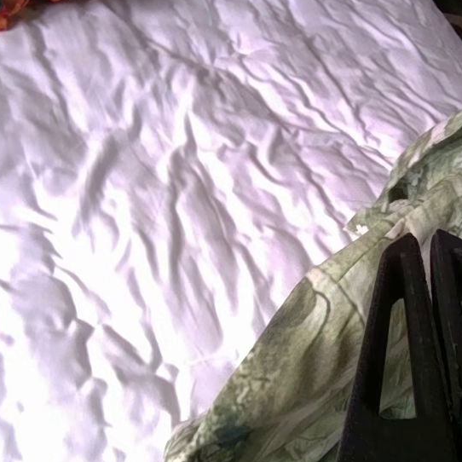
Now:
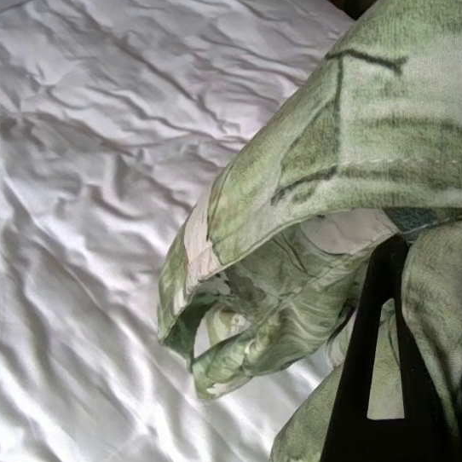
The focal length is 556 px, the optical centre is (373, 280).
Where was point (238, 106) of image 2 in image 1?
[385, 126]
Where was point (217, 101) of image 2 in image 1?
[370, 115]
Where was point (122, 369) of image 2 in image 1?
[229, 295]
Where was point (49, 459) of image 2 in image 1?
[152, 342]
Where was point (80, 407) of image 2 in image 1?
[188, 312]
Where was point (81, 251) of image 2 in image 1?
[225, 191]
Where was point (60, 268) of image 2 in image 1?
[206, 198]
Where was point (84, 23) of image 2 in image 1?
[285, 16]
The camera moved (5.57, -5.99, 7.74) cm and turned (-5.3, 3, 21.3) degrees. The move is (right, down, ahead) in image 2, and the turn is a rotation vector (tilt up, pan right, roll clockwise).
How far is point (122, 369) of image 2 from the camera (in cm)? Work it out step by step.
In image 1: (229, 295)
Lens distortion: small
Without the rotation = (229, 295) rotated by (5.3, -3, -21.3) degrees = (205, 302)
Parallax in x = 205 − 122 = 83 px
Pixels from centre = 205 − 373 = -168 px
Depth = (focal length × move right − pixels from centre × move ahead) / parallax = (556 × 5.57 − (-168) × 7.74) / 83 = (3096.92 − (-1300.32)) / 83 = 4397.24 / 83 = 53.0 cm
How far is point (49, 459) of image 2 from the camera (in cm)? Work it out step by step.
In image 1: (152, 342)
Lens distortion: small
Without the rotation = (152, 342) rotated by (5.3, -3, -21.3) degrees = (150, 374)
Parallax in x = 150 − 49 = 101 px
Pixels from centre = 150 − 373 = -223 px
Depth = (focal length × move right − pixels from centre × move ahead) / parallax = (556 × 5.57 − (-223) × 7.74) / 101 = (3096.92 − (-1726.02)) / 101 = 4822.94 / 101 = 47.8 cm
